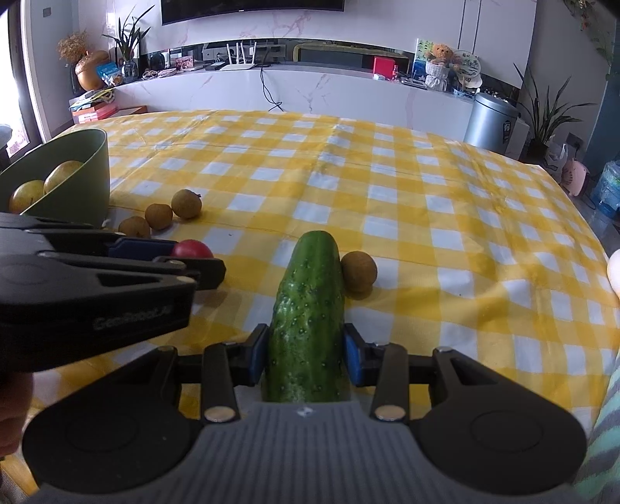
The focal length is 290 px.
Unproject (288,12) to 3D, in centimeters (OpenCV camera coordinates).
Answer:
(-10.4, -152.3, 129.4)

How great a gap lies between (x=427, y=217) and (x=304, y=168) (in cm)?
14.4

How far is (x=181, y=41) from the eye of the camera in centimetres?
148.9

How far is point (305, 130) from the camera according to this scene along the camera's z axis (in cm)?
40.9

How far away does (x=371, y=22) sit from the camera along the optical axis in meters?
1.260

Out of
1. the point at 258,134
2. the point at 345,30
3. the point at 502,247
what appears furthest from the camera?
the point at 345,30

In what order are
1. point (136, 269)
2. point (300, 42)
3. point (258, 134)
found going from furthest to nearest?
point (300, 42) → point (258, 134) → point (136, 269)

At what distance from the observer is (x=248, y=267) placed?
21.1 cm

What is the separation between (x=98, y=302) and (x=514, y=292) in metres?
0.260

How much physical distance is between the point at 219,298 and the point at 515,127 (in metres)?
1.798

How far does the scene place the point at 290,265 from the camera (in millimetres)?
156

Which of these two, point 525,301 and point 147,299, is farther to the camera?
point 525,301

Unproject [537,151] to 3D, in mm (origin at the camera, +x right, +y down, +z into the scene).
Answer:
(1483, -702, 1314)

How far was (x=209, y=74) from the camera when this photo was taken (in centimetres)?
144.2

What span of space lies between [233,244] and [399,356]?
0.559ft

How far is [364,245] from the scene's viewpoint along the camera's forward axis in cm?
23.5

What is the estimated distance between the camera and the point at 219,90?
4.955ft

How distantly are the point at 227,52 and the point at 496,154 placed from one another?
1.841m

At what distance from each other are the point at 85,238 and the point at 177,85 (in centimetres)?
192.2

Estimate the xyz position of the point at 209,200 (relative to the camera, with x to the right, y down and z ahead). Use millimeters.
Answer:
(-94, -59, 273)

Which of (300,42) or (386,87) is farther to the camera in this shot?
(300,42)

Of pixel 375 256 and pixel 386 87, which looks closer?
pixel 375 256

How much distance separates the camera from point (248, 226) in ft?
0.802
